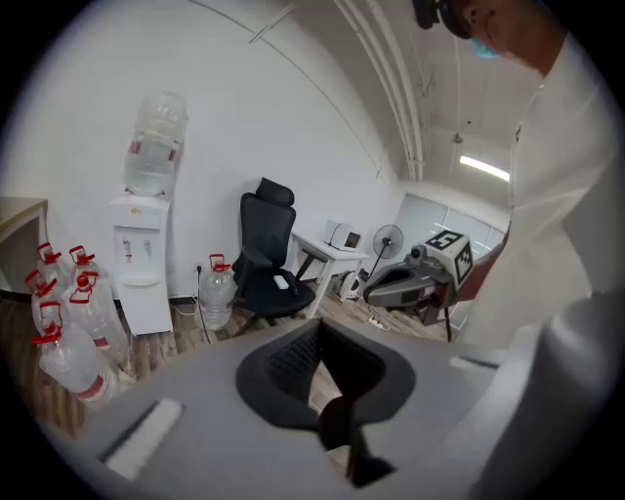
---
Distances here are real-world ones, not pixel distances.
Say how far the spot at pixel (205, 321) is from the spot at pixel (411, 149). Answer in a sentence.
The distance of the spot at pixel (205, 321) from the spot at pixel (411, 149) is about 3.8 meters.
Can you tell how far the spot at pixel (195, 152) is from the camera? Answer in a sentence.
The camera sees the spot at pixel (195, 152) at a depth of 0.7 meters.
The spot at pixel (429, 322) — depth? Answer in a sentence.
The scene depth at the spot at pixel (429, 322) is 0.2 meters.
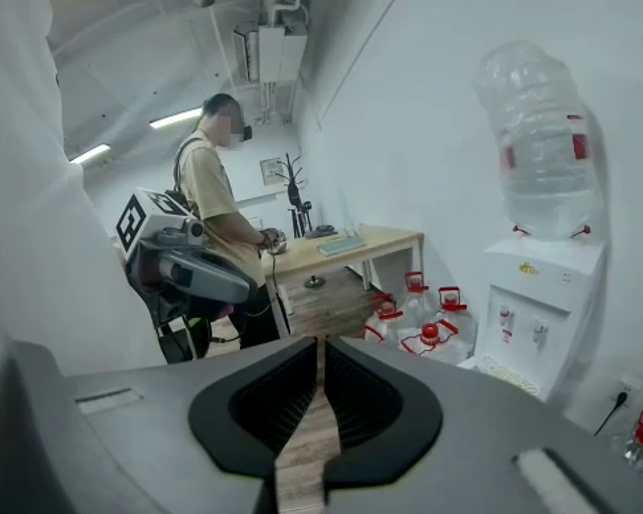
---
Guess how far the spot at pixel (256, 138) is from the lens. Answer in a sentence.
Looking through the camera, the spot at pixel (256, 138) is about 3.8 meters away.
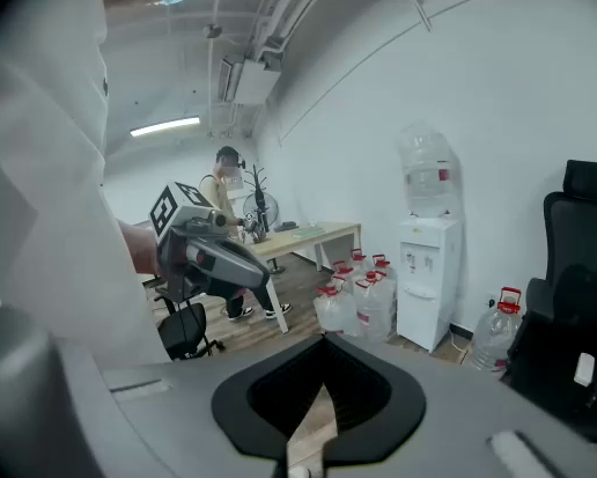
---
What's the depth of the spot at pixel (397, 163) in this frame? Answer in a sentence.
The range from the camera to the spot at pixel (397, 163) is 1.1 meters.
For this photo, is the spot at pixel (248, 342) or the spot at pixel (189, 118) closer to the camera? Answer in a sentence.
Of the spot at pixel (248, 342) and the spot at pixel (189, 118), the shallower in depth is the spot at pixel (248, 342).
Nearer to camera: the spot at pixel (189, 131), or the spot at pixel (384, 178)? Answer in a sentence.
Between the spot at pixel (189, 131) and the spot at pixel (384, 178), the one closer to the camera is the spot at pixel (384, 178).
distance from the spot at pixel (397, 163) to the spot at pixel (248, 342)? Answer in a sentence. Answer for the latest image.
The distance from the spot at pixel (397, 163) to the spot at pixel (248, 342) is 1.9 meters.
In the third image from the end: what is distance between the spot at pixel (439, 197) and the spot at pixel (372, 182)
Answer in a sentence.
Between the spot at pixel (439, 197) and the spot at pixel (372, 182), the distance is 2.1 meters.
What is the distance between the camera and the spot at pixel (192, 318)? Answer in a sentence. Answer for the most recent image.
Relative to the camera, the spot at pixel (192, 318) sits at a depth of 1.0 meters.
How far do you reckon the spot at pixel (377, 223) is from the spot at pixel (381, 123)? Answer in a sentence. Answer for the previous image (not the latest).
Between the spot at pixel (377, 223) and the spot at pixel (381, 123), the distance is 0.8 meters.
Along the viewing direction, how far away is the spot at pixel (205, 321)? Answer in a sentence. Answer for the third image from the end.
The scene depth at the spot at pixel (205, 321) is 0.9 meters.
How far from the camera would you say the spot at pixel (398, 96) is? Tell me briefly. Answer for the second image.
The depth of the spot at pixel (398, 96) is 1.0 meters.
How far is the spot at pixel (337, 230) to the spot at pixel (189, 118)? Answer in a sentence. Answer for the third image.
The actual distance between the spot at pixel (337, 230) and the spot at pixel (189, 118) is close to 3.2 meters.
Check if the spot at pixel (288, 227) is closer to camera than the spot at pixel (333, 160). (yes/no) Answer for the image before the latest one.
no
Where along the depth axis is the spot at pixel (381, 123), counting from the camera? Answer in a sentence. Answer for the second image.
The camera sees the spot at pixel (381, 123) at a depth of 1.2 meters.
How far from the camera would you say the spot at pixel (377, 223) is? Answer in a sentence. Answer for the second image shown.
The picture puts the spot at pixel (377, 223) at a depth of 1.7 meters.
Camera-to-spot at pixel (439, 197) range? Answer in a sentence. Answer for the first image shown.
Seen from the camera, the spot at pixel (439, 197) lies at a depth of 2.9 meters.
